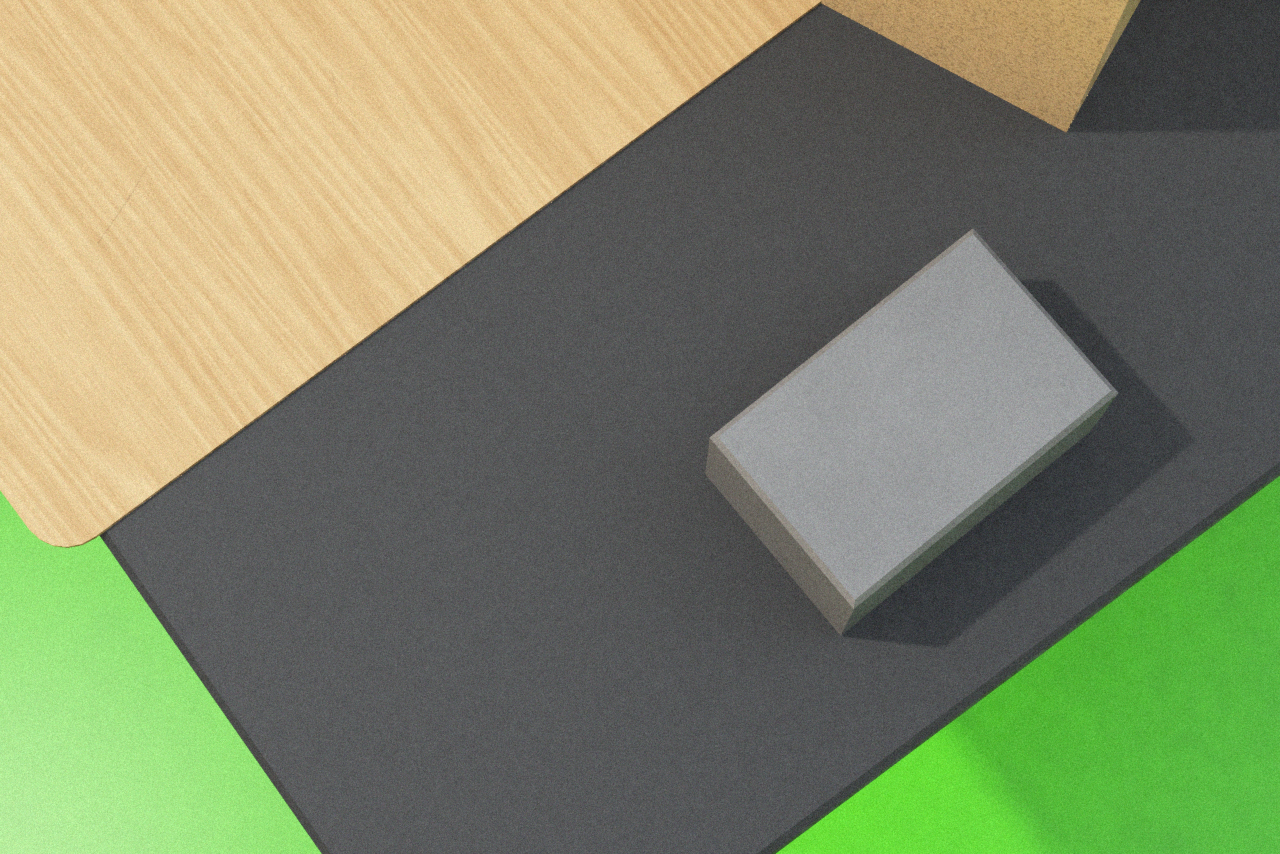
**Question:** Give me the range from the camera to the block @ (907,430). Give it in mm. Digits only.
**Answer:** 578

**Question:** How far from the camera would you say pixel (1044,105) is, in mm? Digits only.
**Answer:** 630

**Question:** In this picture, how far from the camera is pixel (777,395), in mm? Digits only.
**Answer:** 580

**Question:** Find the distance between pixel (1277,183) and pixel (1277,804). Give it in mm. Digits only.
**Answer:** 788

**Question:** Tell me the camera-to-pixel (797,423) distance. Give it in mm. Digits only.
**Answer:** 578

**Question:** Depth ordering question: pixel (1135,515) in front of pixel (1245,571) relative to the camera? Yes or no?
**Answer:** Yes.

